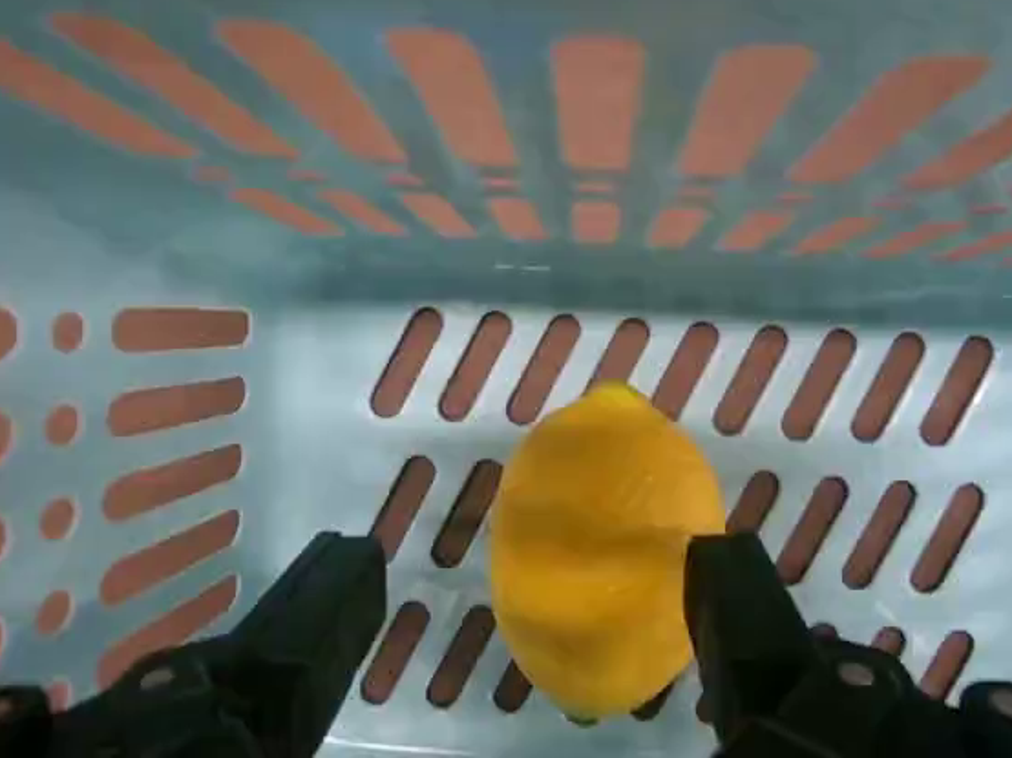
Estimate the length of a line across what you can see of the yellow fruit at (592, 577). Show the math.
Actual size: about 8.2 cm
Edges: (559, 707), (639, 395)
Size in the image = sqrt((639 - 559)^2 + (707 - 395)^2) = 322 px
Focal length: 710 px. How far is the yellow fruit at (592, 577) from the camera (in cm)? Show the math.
Distance = focal length * actual size / size in the image = 710 * 8.2 / 322 = 18.1 cm
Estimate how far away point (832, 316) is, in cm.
22.3
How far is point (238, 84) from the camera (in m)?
0.092
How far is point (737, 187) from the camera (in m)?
0.133
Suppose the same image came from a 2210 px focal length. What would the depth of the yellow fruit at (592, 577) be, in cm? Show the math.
Distance = focal length * actual size / size in the image = 2210 * 8.2 / 322 = 56.3 cm
